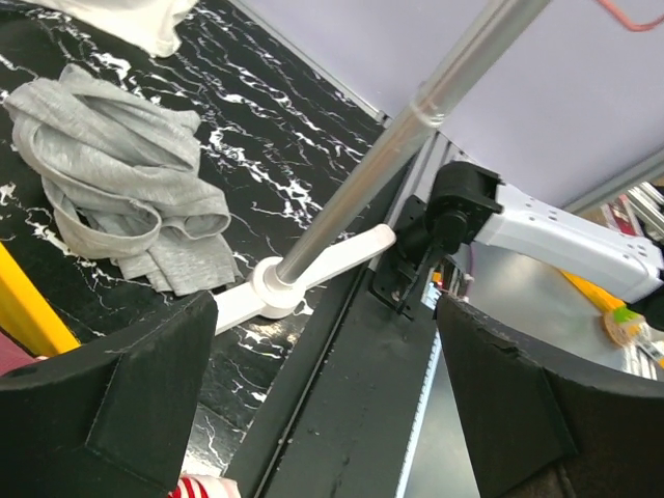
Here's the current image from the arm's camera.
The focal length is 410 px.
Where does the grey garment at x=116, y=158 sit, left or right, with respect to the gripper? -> I'd say left.
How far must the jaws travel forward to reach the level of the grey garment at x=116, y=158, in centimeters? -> 19 cm forward.
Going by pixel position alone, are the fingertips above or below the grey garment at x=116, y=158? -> The fingertips appear below the grey garment at x=116, y=158 in the 2D image.
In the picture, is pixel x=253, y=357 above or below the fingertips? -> Pixel x=253, y=357 appears below the fingertips in the picture.
